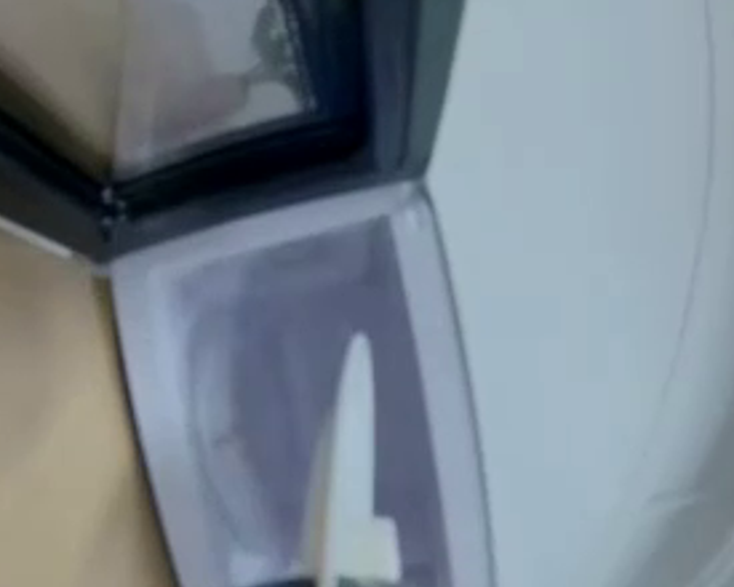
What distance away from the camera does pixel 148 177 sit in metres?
0.211

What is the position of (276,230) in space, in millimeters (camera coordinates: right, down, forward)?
(-59, -43, 266)

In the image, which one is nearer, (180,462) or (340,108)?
(340,108)

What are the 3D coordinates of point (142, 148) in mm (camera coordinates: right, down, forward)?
(-114, -80, 192)

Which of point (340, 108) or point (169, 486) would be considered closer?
point (340, 108)

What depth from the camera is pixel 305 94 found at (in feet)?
0.613

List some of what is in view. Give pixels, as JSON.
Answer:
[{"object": "plate", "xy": [340, 462]}]

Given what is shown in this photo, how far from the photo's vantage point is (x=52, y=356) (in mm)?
190

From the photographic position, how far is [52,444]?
17.1cm

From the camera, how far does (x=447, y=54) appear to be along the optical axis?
165mm

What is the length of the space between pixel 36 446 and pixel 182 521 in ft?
0.401

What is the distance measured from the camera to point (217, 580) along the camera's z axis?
0.233 meters

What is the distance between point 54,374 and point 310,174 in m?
0.189

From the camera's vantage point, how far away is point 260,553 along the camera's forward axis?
0.301 metres

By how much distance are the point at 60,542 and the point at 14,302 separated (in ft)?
0.444

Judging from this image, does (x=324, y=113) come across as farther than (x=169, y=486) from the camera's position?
No

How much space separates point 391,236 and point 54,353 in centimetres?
22.3

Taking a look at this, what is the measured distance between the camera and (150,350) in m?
0.253
